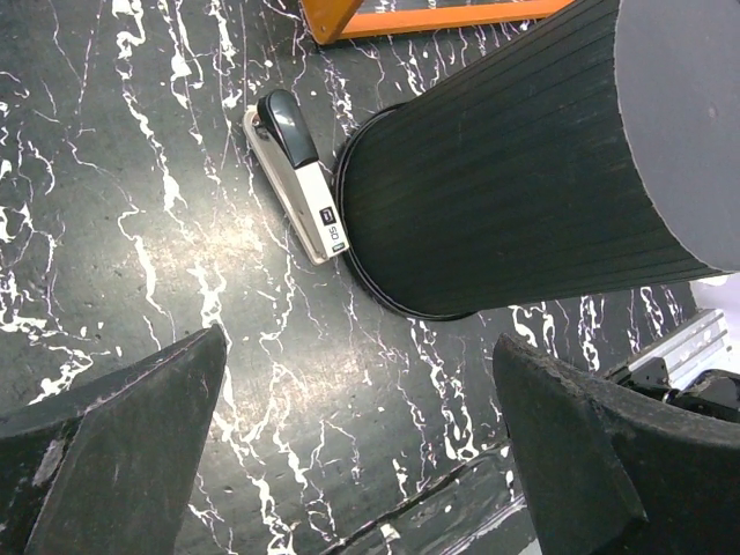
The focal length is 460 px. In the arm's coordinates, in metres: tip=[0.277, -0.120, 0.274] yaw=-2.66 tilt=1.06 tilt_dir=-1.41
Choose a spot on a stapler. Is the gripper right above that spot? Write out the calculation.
Stapler: pixel (279, 135)
Spot straight below the gripper: (208, 332)
Error right in the image ≈ 0.039 m
Error up in the image ≈ 0.157 m
Image right, in the arm's axes = (cos(yaw), sin(yaw)) = (cos(-2.66), sin(-2.66)) = (-0.886, -0.463)
Image up, in the arm's axes = (-sin(yaw), cos(yaw)) = (0.463, -0.886)
Move = error right × image right + error up × image up = 0.039 × (-0.886, -0.463) + 0.157 × (0.463, -0.886) = (0.038, -0.157) m
New position = tip + move = (0.277, -0.120) + (0.038, -0.157) = (0.315, -0.277) m
Length of the move = √(0.038² + (-0.157)²) = 0.162 m
Lined up (within 0.02 m)? 0.162 ≥ 0.02, so no
